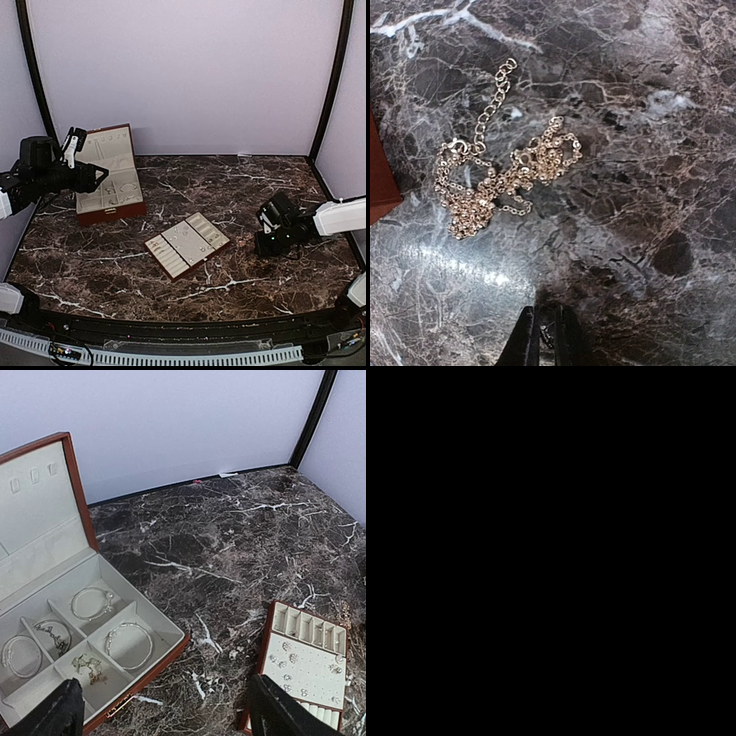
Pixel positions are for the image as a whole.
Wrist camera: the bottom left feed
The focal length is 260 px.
1. In the photo, does the open box at (7, 522) appear to the left of the hand?
yes
2. Teleop check — nudging the hand 400 millimetres forward, would it still be short of the open box at (7, 522)?
no
3. Point the gripper at the open box at (7, 522): going by the camera picture, up or down?
up
